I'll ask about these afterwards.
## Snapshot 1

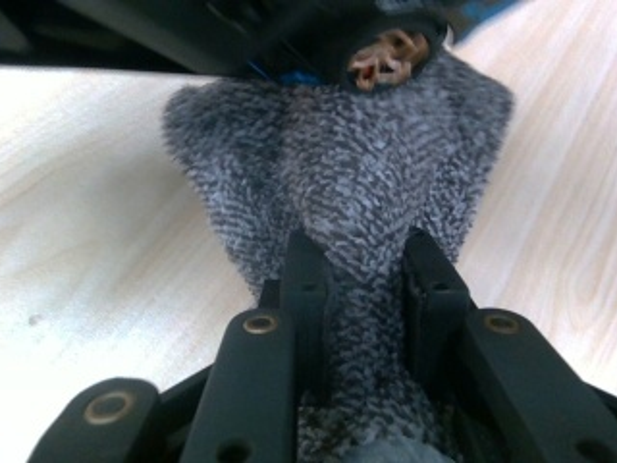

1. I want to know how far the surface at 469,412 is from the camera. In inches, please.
2.7
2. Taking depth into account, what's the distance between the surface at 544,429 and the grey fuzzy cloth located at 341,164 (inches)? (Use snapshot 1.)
2.4
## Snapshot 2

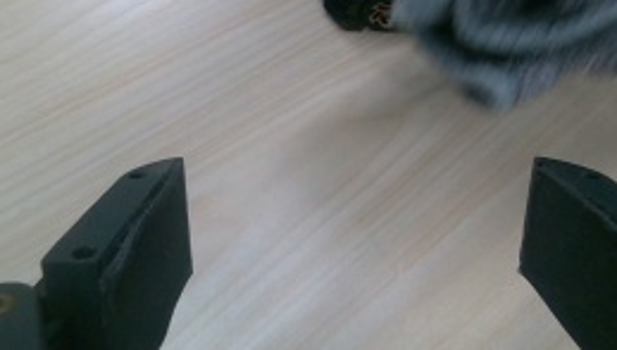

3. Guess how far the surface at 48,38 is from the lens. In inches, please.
8.8
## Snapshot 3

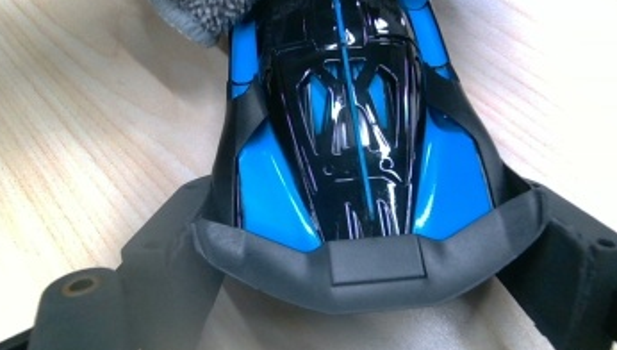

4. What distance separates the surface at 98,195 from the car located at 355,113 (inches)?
3.3
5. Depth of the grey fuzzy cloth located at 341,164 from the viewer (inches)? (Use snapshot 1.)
3.6
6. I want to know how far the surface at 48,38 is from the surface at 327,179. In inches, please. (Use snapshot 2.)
5.4
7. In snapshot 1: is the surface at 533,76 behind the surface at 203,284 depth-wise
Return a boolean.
true
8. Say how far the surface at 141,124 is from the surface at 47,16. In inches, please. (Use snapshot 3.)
3.0
